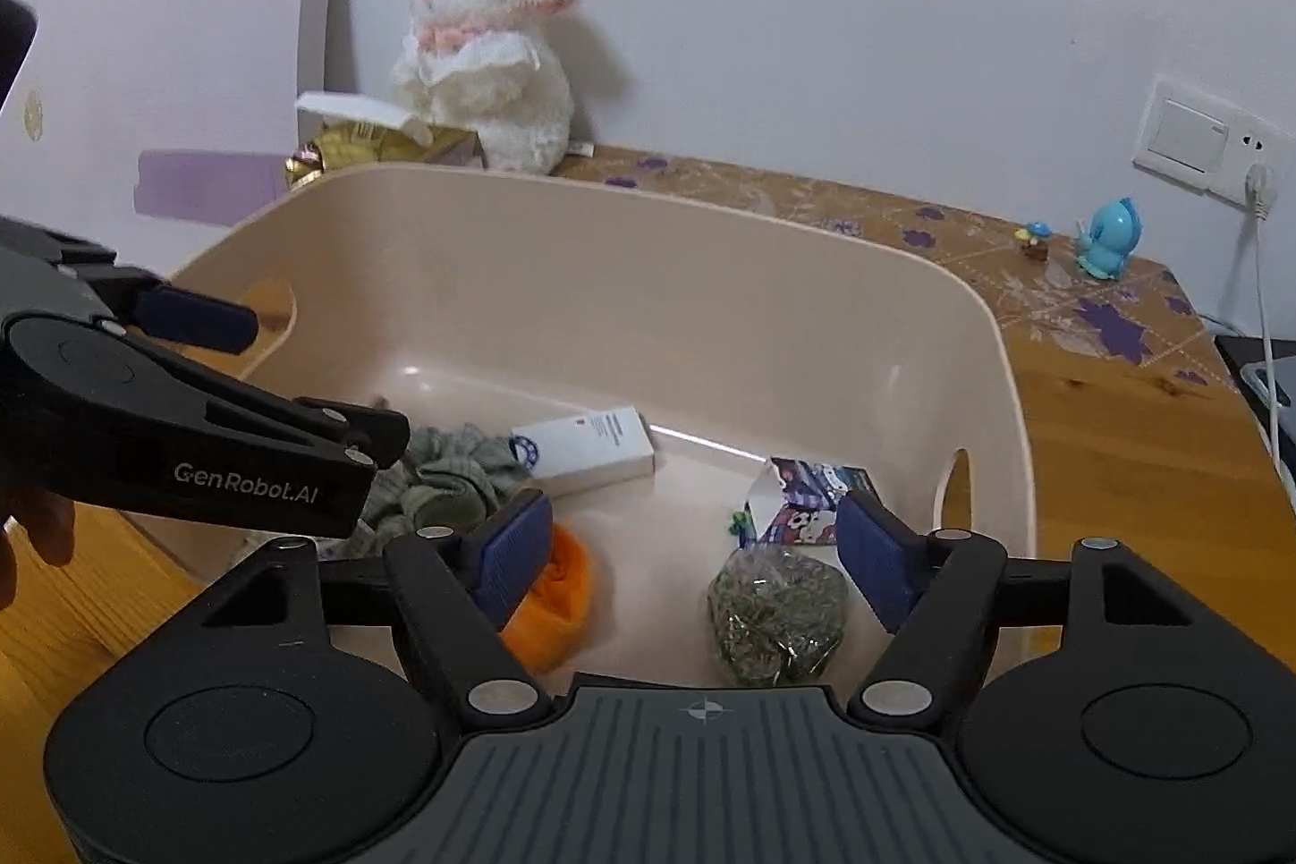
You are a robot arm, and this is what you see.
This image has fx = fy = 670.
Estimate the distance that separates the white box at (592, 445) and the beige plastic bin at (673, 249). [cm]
9.3 cm.
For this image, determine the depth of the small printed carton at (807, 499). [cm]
25.6 cm.
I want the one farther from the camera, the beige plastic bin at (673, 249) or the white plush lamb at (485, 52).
The white plush lamb.
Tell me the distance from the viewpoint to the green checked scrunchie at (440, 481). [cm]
23.9 cm.
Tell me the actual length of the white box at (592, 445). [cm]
5.9 cm.
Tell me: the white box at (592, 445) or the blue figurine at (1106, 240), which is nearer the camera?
The white box.
